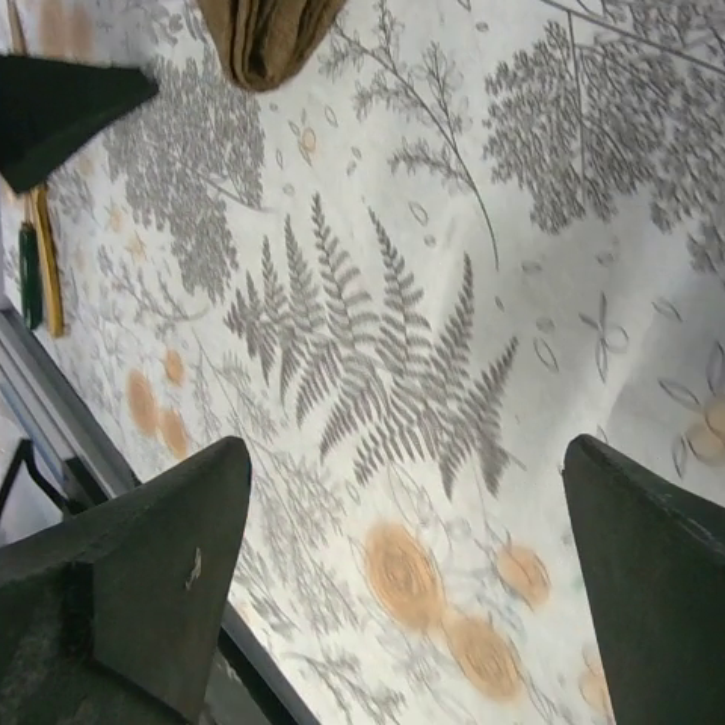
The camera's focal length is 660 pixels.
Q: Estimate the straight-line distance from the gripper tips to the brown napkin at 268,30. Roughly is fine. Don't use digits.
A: fifteen centimetres
